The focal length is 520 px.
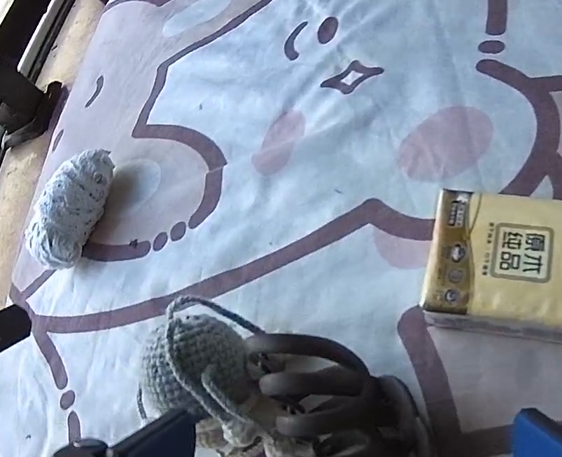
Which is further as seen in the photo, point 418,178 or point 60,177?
point 60,177

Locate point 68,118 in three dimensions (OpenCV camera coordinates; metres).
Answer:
(-0.196, -0.103, 0.446)

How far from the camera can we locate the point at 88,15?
690mm

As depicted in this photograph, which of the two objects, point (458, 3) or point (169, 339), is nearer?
point (169, 339)

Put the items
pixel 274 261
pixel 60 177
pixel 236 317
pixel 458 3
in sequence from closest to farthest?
pixel 236 317 < pixel 274 261 < pixel 458 3 < pixel 60 177

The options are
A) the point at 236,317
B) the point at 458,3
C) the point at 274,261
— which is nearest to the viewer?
the point at 236,317

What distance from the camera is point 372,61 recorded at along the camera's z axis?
295 millimetres

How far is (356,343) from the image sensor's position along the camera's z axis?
0.737 ft

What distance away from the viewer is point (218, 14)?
1.313 ft

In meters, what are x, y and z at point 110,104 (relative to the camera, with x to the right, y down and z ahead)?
(-0.145, -0.106, 0.416)

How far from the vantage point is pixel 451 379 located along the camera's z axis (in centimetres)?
19.9

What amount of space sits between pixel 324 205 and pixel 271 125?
0.237 ft

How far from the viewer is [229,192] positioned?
0.980 feet

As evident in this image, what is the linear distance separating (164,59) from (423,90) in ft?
0.742

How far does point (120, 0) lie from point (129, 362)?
0.398m

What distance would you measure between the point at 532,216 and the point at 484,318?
45 mm

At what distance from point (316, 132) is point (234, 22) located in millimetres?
154

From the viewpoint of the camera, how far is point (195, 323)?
8.50 inches

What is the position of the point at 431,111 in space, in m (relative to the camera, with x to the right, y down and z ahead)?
(0.077, -0.063, 0.261)

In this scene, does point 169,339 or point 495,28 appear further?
point 495,28

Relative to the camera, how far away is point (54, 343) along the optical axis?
1.071 ft

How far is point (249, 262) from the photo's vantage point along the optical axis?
0.271 m

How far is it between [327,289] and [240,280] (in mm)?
50
